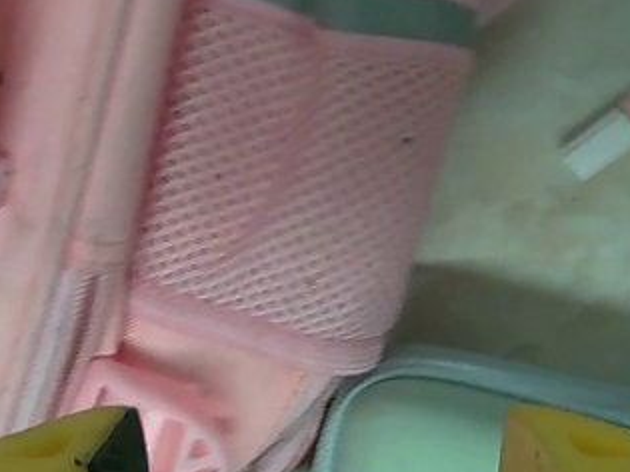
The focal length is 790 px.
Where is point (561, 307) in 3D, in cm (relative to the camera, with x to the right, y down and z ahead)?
(6.8, 1.9, 22.1)

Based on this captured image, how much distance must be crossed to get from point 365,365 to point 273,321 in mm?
26

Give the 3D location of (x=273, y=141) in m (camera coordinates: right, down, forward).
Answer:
(-0.009, -0.021, 0.169)

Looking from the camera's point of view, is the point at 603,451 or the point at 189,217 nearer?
the point at 603,451

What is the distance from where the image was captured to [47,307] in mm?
175

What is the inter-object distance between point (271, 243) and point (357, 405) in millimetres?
49

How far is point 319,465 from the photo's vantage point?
0.20 m

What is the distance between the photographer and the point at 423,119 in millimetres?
167

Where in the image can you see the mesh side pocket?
(299, 203)

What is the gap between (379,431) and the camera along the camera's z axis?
193 millimetres

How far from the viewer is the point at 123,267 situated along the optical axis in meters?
0.18

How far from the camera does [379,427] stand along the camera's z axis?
0.634ft

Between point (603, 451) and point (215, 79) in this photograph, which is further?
point (215, 79)

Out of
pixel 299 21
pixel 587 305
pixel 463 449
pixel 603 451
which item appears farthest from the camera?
pixel 587 305

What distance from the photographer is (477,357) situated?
0.19 meters

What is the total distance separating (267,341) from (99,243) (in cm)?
4.5

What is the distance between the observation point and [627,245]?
0.709ft

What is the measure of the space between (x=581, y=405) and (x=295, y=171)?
85mm
